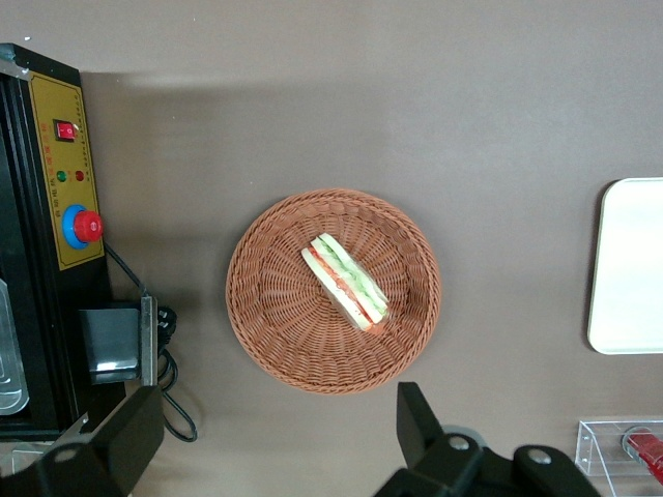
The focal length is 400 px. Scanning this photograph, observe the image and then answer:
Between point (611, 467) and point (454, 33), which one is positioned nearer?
point (454, 33)

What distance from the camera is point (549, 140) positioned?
556 mm

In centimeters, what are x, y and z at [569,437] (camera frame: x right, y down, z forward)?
(38.1, 29.8, 64.7)

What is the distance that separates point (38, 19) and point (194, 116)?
0.233 meters

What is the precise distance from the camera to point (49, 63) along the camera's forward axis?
1.553 ft

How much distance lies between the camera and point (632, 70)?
1.761 ft

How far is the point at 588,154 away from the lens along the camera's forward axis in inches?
22.00

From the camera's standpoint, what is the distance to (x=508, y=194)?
22.48 inches

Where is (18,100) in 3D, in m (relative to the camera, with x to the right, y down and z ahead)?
(-0.333, -0.161, 0.421)

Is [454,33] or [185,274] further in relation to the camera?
[185,274]

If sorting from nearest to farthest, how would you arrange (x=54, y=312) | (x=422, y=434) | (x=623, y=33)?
(x=422, y=434), (x=54, y=312), (x=623, y=33)

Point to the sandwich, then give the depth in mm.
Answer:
(344, 282), 499 mm

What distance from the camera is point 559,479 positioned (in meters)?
0.090

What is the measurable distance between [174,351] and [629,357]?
2.318ft

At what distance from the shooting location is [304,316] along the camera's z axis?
0.598 meters

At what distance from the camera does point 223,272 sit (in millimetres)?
598

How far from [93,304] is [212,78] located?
353 mm

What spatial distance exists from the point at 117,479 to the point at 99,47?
1.984 feet
